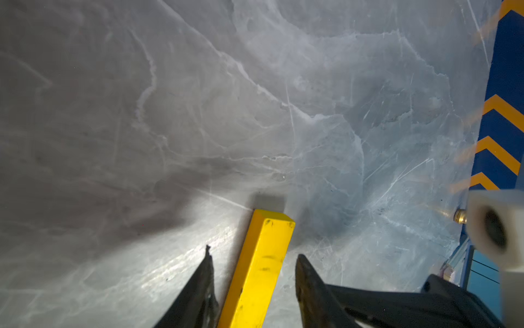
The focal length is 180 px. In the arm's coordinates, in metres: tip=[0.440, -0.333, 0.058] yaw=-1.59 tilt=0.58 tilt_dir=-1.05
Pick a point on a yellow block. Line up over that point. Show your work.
Yellow block: pixel (268, 238)
Going straight down, the gripper lands at: (230, 230)
Gap right in the image ≈ 0.021 m
Gap up in the image ≈ -0.004 m
Image right, in the arm's axes = (cos(yaw), sin(yaw)) = (cos(-1.59), sin(-1.59)) = (-0.019, -1.000)
Image up, in the arm's axes = (-sin(yaw), cos(yaw)) = (1.000, -0.019)
Move = gap right × image right + gap up × image up = 0.021 × (-0.019, -1.000) + (-0.004) × (1.000, -0.019) = (-0.004, -0.021) m
Target = tip + move = (0.440, -0.333) + (-0.004, -0.021) = (0.436, -0.354) m
Distance to move = √((-0.004)² + (-0.021)²) = 0.021 m
Lined up before moving (within 0.02 m)? 0.021 ≥ 0.02, so no
